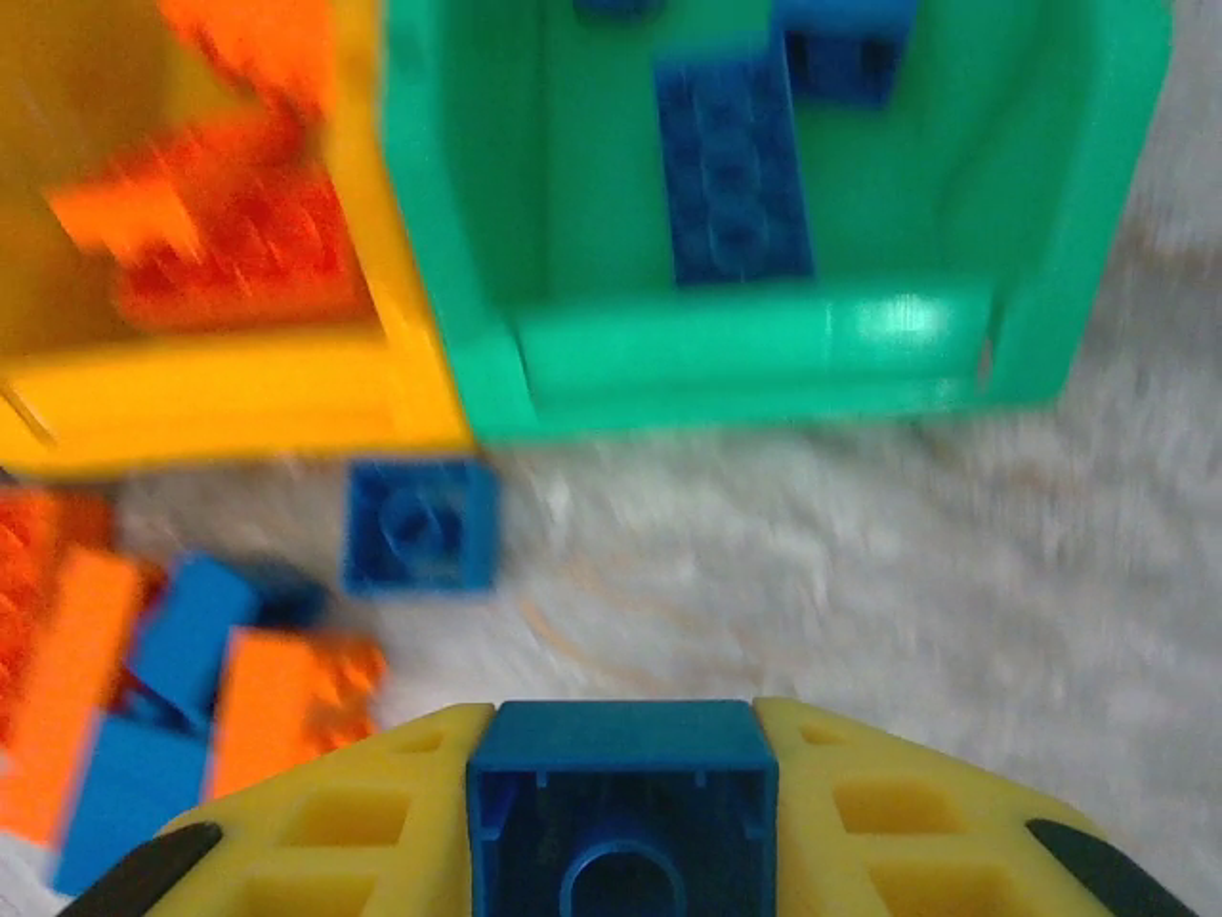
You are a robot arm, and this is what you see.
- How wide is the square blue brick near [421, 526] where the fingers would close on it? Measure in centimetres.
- Around 3.6 centimetres across.
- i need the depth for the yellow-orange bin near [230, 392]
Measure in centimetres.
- It's 16.3 centimetres away.
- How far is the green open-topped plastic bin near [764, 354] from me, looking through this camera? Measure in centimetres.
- Estimated at 14.6 centimetres.
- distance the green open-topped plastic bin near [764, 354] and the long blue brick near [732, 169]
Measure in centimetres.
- approx 5.2 centimetres
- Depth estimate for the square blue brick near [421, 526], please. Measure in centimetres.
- About 17.5 centimetres from the camera.
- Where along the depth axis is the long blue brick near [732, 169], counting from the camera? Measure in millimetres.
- Around 170 millimetres.
